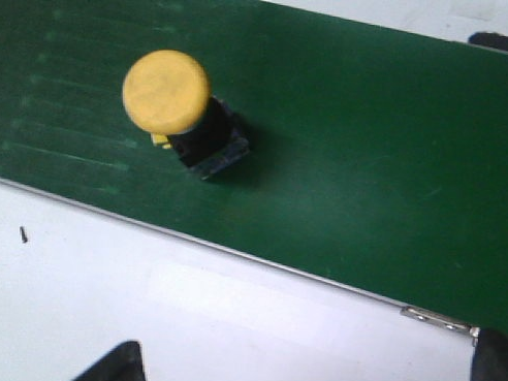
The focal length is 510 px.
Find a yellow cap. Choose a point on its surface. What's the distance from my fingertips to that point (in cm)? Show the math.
Where the fingertips would meet: at (317, 375), depth ≈ 11.7 cm
Yellow cap: at (166, 92), depth ≈ 22.7 cm
Forward = object depth - fingertip depth = 22.7 - 11.7 = 11.0 cm
Right of the fingertips ≈ -6.4 cm
Down from the fingertips ≈ -9.6 cm
Total distance = √(forward² + right² + down²) = √(11.0² + (-6.4)² + (-9.6)²) = 15.9 cm
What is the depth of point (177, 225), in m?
0.289
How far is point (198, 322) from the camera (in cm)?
35.1
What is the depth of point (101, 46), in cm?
31.3
